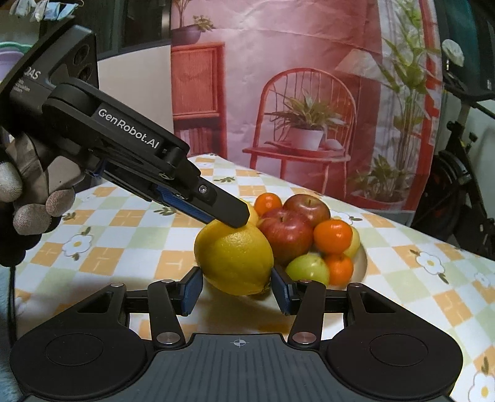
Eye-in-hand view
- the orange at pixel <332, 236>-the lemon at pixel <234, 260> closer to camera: The lemon.
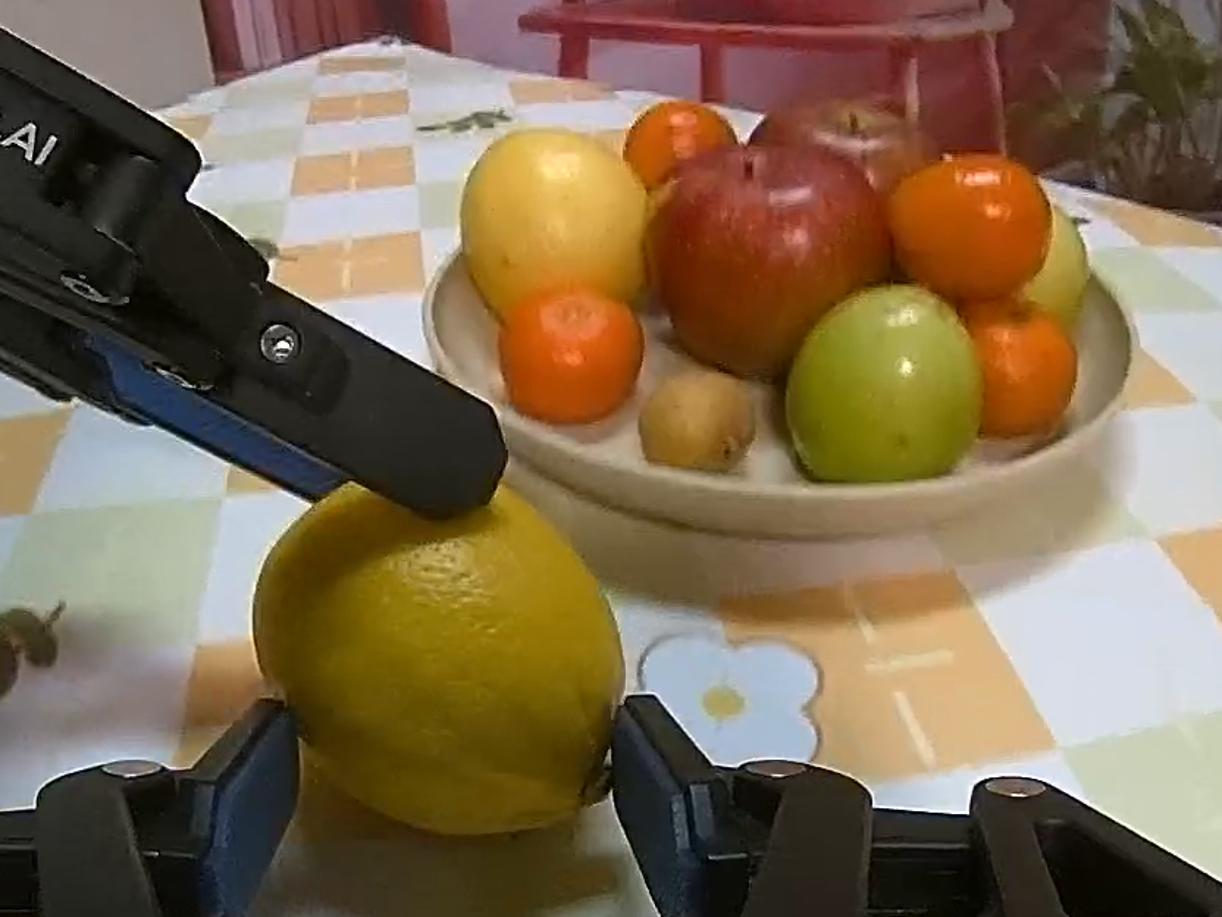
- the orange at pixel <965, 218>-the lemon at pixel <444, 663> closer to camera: The lemon.
